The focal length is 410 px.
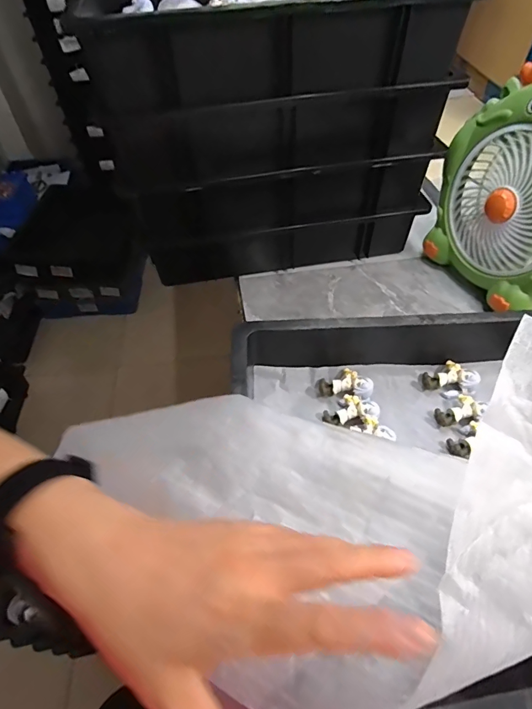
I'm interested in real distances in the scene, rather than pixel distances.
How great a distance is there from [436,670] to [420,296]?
50.5 cm

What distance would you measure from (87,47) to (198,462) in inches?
15.81

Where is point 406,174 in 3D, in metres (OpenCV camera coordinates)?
(0.188, -0.239, 0.555)

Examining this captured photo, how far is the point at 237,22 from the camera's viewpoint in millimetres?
377

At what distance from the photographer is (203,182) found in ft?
1.672

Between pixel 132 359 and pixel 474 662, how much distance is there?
5.182 ft

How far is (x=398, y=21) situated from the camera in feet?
1.362

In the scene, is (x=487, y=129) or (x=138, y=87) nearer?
(x=138, y=87)

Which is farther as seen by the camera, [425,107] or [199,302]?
[199,302]

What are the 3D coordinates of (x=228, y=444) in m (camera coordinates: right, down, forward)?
(-0.032, 0.077, 0.342)

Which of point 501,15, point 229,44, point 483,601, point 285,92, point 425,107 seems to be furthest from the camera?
point 501,15

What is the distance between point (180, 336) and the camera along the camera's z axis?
170.7 cm

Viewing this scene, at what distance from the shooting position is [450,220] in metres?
0.603

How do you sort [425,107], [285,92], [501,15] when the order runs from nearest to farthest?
1. [285,92]
2. [425,107]
3. [501,15]

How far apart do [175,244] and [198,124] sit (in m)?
0.172

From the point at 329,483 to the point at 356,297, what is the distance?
0.369 meters

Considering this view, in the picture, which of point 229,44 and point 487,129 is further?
point 487,129

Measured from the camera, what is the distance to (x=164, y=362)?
1683 mm

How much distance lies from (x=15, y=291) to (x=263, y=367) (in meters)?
2.482

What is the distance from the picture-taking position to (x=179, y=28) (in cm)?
36.7

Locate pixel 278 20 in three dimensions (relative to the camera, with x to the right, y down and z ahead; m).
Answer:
(0.011, -0.305, 0.384)

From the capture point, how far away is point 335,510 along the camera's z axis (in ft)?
0.993

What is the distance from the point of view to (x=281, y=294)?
63.2cm
